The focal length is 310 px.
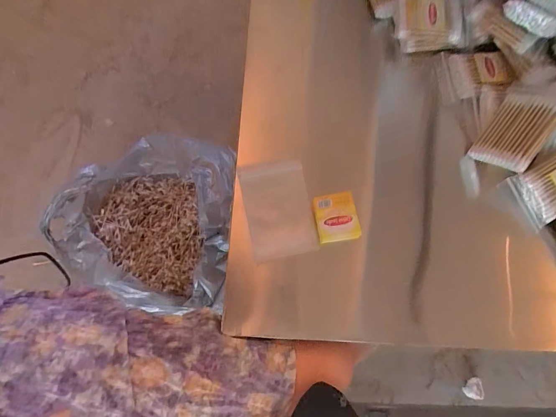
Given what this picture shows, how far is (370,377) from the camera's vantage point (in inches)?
27.23

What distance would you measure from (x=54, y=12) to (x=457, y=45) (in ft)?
3.873

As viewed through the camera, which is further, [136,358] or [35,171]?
[35,171]

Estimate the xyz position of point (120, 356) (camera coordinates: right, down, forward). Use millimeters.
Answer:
(-134, 126, 266)

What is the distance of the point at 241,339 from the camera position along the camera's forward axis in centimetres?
30.1

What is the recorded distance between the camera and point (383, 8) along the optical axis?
40.1 centimetres

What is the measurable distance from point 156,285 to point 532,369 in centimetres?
89.6

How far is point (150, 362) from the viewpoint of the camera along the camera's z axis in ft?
0.888

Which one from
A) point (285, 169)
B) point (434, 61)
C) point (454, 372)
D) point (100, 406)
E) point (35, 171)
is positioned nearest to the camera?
point (100, 406)

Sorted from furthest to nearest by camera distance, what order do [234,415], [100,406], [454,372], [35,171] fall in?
[35,171] > [454,372] > [234,415] > [100,406]

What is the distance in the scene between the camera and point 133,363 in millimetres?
268

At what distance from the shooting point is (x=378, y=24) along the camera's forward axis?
40.2 cm

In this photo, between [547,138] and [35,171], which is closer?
[547,138]

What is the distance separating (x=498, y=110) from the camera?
1.084 ft

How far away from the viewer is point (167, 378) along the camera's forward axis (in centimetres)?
26.8

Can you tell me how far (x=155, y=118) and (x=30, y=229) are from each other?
52.0cm

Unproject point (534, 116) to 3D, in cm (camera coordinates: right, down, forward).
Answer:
(25.4, -9.1, 30.9)

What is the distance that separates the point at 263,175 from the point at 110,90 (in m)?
0.883

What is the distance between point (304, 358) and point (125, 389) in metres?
0.158

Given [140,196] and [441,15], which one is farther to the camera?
[140,196]

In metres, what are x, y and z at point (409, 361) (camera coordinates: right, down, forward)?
(0.323, 0.374, 0.764)

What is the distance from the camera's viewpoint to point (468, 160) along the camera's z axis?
1.168 feet

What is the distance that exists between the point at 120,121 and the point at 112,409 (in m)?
0.927
